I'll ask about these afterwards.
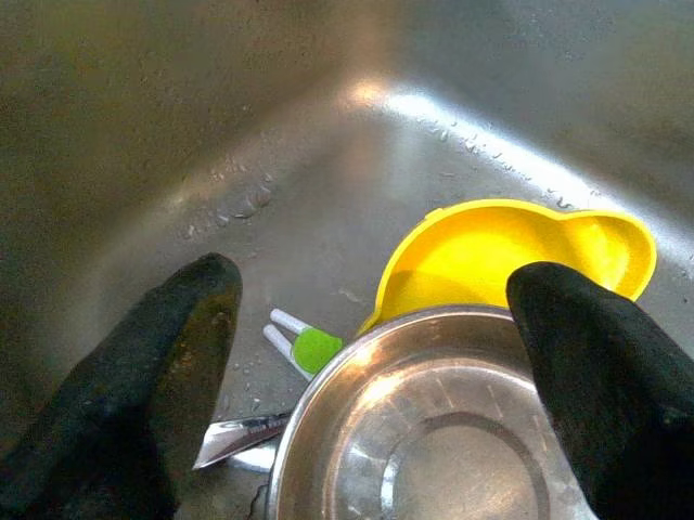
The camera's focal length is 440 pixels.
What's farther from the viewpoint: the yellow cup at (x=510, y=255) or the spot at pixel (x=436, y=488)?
The yellow cup at (x=510, y=255), I'd say.
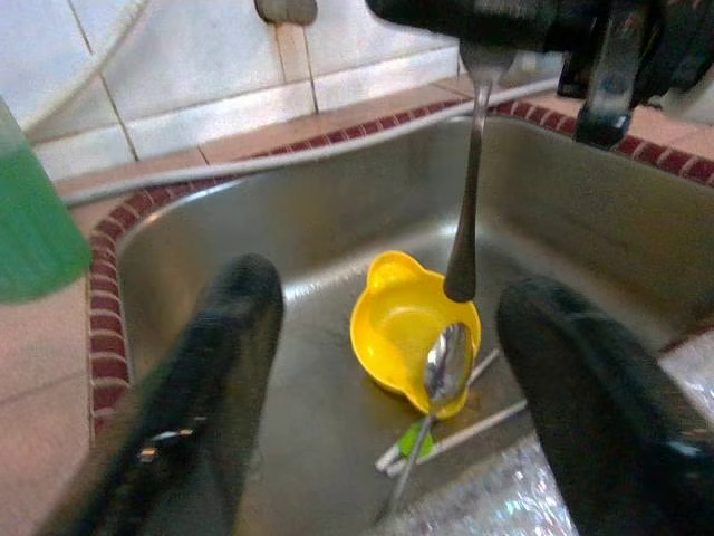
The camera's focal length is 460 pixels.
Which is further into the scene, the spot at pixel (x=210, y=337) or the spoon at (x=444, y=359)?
The spoon at (x=444, y=359) is more distant.
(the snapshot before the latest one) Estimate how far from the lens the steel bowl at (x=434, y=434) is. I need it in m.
Roughly 0.193m from the viewpoint.
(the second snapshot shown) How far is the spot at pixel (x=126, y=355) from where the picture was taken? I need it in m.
0.237m, roughly.
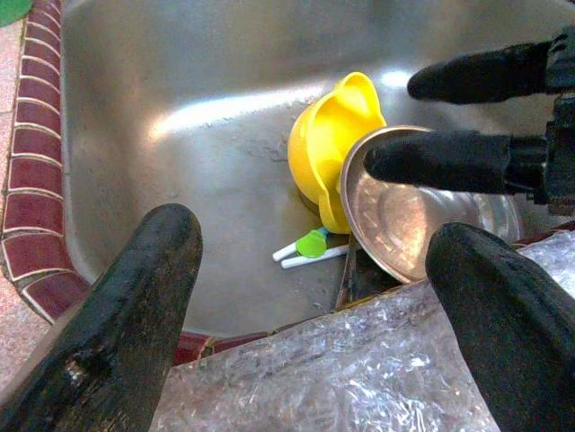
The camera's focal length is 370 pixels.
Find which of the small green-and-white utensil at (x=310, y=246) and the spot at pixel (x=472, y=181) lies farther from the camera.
Probably the small green-and-white utensil at (x=310, y=246).
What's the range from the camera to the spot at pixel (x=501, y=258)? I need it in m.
Looks like 0.078m.
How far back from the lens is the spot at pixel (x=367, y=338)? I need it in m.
Close to 0.100m.
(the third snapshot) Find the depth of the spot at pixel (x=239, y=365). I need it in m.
The spot at pixel (x=239, y=365) sits about 0.091m away.
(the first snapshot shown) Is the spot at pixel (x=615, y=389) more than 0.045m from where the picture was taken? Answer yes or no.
yes
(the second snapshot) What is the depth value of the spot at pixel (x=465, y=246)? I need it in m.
The camera is 0.242m from the spot at pixel (x=465, y=246).
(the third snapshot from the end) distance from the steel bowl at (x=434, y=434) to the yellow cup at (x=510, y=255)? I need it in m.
Around 0.095m.
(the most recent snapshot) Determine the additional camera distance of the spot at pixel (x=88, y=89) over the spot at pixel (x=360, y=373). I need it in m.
0.133m.
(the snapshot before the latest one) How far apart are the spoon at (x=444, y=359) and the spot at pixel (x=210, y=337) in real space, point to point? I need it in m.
Around 0.298m, point to point.
